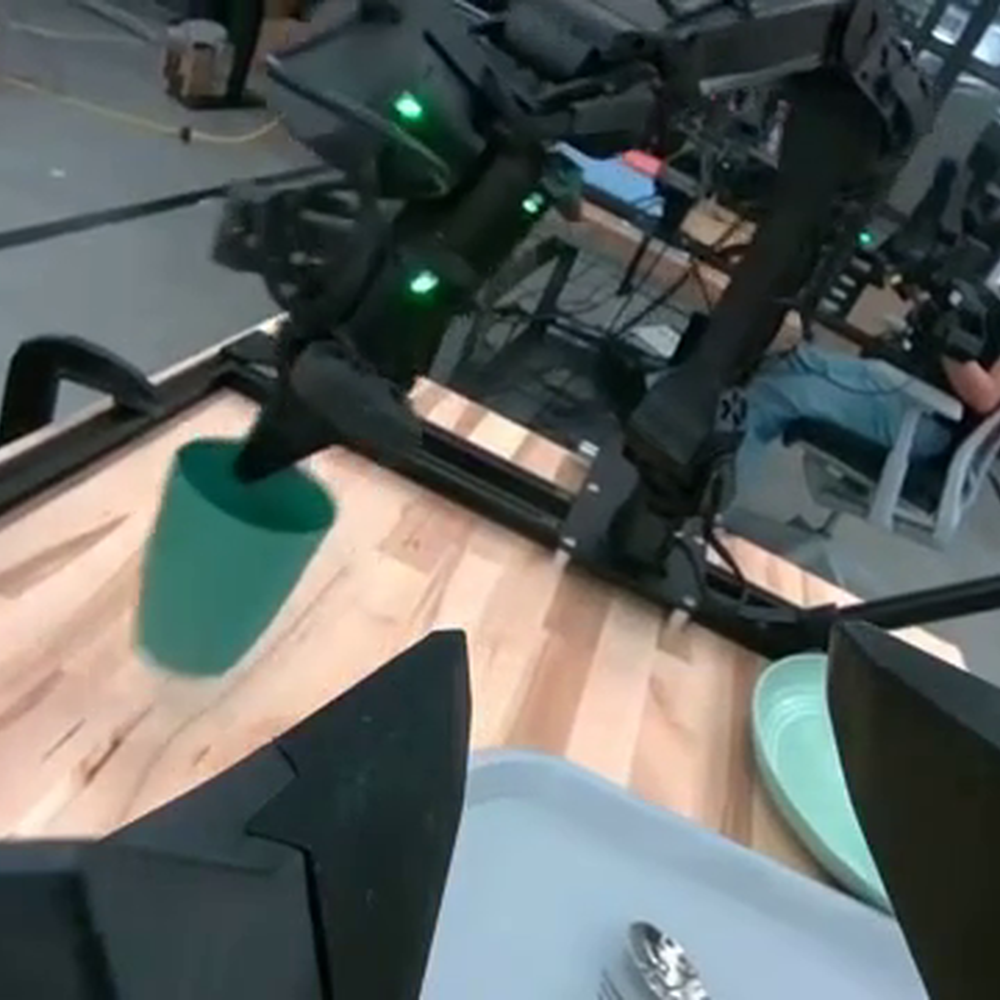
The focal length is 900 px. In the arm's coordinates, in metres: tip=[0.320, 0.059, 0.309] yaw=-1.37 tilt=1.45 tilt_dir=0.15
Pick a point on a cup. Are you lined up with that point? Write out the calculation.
Cup: pixel (237, 537)
Going straight down, the gripper lands: below the picture
Error right in the picture ≈ -0.092 m
Error up in the picture ≈ 0.273 m
Picture right, in the arm's axes = (cos(yaw), sin(yaw)) = (cos(-1.37), sin(-1.37)) = (0.199, -0.980)
Picture up, in the arm's axes = (-sin(yaw), cos(yaw)) = (0.980, 0.199)
Move = error right × picture right + error up × picture up = -0.092 × (0.199, -0.980) + 0.273 × (0.980, 0.199) = (0.249, 0.144) m
New position = tip + move = (0.320, 0.059) + (0.249, 0.144) = (0.569, 0.203) m
Distance to move = √(0.249² + 0.144²) = 0.288 m
Lined up (within 0.02 m)? 0.288 ≥ 0.02, so no
